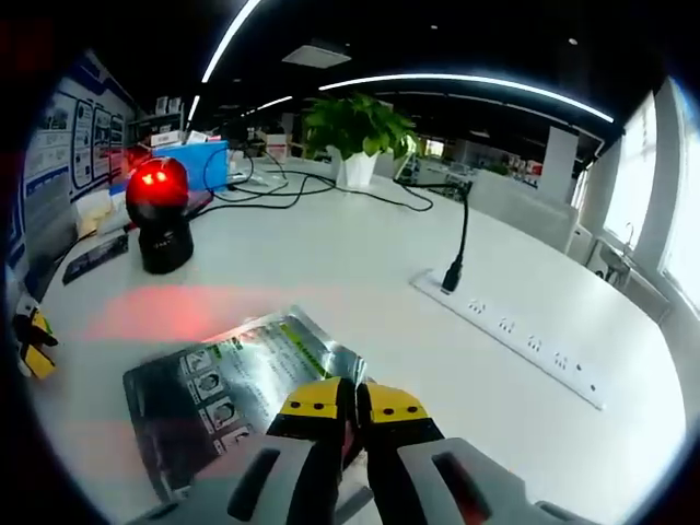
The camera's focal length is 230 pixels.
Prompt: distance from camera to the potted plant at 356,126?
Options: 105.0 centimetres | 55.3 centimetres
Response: 55.3 centimetres

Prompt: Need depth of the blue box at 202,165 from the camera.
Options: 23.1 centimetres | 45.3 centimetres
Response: 45.3 centimetres

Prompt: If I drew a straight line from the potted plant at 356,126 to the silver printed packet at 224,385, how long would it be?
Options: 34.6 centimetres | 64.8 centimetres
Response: 64.8 centimetres

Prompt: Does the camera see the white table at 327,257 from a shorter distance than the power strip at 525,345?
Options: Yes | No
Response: No

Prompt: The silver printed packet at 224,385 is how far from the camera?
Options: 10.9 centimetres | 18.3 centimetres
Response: 10.9 centimetres

